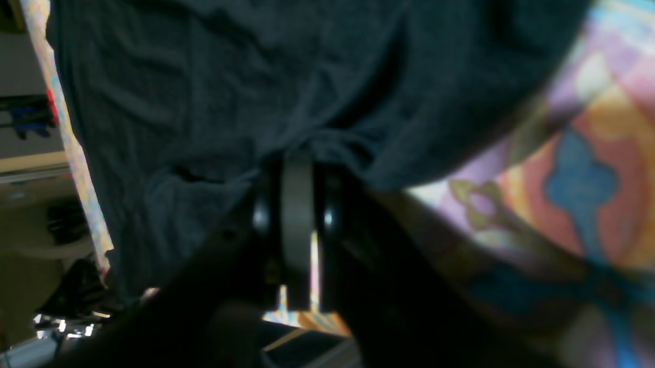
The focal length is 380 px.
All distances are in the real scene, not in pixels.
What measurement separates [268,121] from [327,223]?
0.225 ft

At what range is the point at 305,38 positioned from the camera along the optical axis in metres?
0.119

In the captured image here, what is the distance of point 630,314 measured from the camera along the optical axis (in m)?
0.076

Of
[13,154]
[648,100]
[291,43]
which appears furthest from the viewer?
[13,154]

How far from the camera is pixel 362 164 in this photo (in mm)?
104

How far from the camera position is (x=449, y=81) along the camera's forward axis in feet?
0.271

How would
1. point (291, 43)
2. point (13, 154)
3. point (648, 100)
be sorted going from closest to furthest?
point (648, 100) < point (291, 43) < point (13, 154)

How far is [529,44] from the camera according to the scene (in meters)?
0.074

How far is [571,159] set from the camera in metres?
0.079

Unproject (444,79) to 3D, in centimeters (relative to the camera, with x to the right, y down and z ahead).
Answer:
(2.5, -2.2, 8.4)

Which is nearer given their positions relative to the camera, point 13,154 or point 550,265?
point 550,265

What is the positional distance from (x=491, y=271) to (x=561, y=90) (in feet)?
0.148

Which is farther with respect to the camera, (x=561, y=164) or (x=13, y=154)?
(x=13, y=154)

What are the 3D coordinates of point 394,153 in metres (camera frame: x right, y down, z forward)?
(0.017, -0.008, 0.097)

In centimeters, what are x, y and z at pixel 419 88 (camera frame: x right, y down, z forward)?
(2.2, -2.2, 9.1)

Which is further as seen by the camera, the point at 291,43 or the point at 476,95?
the point at 291,43

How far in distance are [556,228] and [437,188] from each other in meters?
0.027

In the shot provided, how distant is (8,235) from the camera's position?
2.578m

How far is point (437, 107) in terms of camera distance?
8.5cm

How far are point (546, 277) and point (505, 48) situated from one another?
0.166 feet

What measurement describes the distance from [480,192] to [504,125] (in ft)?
0.062

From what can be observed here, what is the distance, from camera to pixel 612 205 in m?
0.075

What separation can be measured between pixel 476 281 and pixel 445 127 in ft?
0.140
